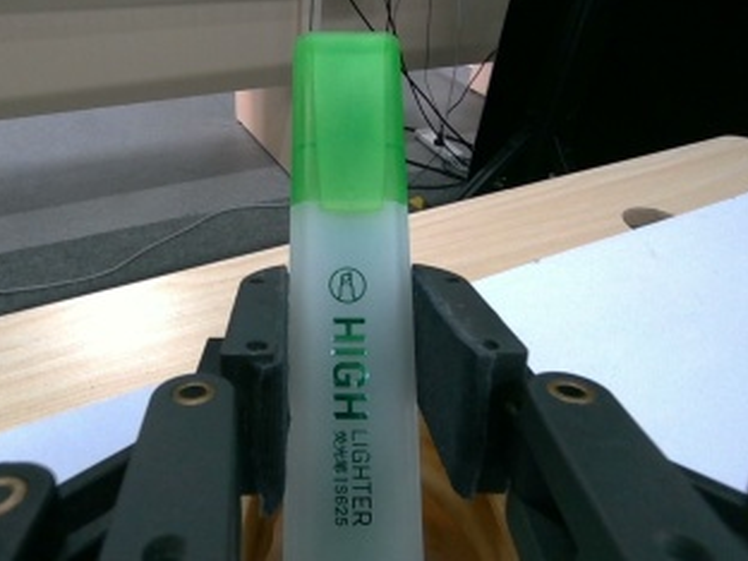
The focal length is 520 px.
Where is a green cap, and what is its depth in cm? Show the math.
Location: (346, 82)
Opposite edges: (293, 122), (401, 122)
Span in the image = 401 - 293 = 108 px
Physical span ~ 2.1 cm
Depth = focal length * physical span / span in the image = 520 * 2.1 / 108 = 10.1 cm
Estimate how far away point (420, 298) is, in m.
0.092
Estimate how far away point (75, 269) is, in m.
1.418
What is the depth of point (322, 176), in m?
0.097
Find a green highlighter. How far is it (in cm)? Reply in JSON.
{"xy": [351, 504], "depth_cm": 8.1}
